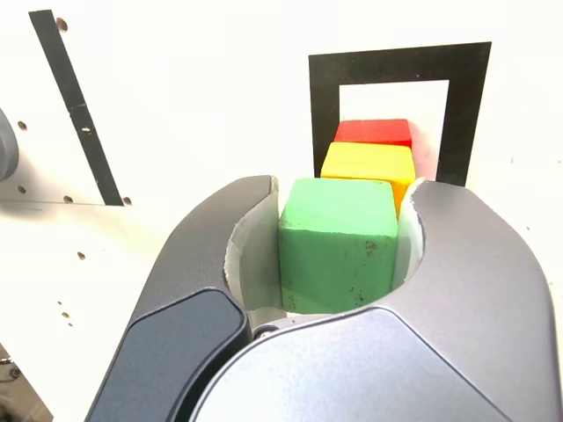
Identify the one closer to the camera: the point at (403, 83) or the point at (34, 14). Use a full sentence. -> In the depth comparison of the point at (403, 83) and the point at (34, 14), the closer one is the point at (403, 83).
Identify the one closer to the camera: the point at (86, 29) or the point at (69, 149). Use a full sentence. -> In the depth comparison of the point at (86, 29) and the point at (69, 149), the closer one is the point at (86, 29).
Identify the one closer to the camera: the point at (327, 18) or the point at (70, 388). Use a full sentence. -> In the depth comparison of the point at (327, 18) and the point at (70, 388), the closer one is the point at (327, 18).
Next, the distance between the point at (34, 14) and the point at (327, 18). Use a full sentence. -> The distance separating the point at (34, 14) and the point at (327, 18) is roughly 20.0 centimeters.
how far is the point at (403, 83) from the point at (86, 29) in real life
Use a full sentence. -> distance from the point at (86, 29) to the point at (403, 83) is roughly 21.0 centimeters
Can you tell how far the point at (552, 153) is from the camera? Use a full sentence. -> The distance from the camera to the point at (552, 153) is 19.8 centimeters.
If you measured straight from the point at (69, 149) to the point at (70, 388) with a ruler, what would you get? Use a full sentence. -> Going straight from the point at (69, 149) to the point at (70, 388) covers 41.3 centimeters.
